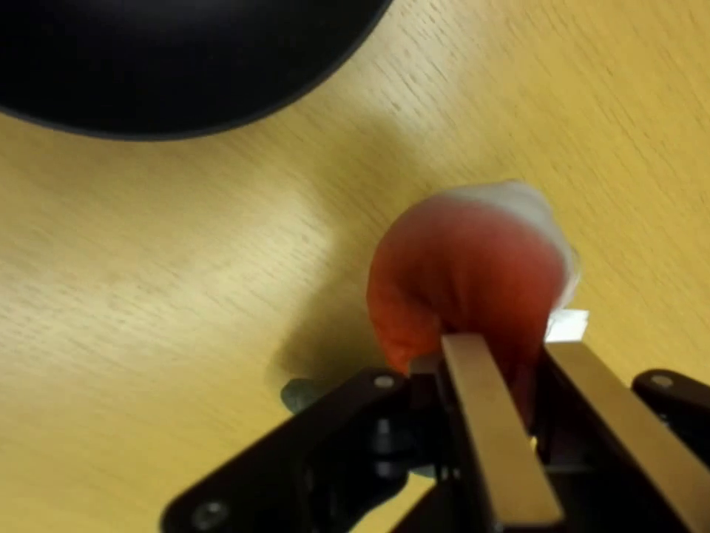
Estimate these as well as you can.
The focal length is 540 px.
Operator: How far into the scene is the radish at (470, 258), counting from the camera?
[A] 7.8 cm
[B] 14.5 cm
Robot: [B]
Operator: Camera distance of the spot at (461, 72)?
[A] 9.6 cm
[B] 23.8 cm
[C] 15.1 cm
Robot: [B]
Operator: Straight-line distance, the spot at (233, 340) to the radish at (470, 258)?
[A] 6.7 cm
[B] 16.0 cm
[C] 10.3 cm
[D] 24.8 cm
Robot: [B]
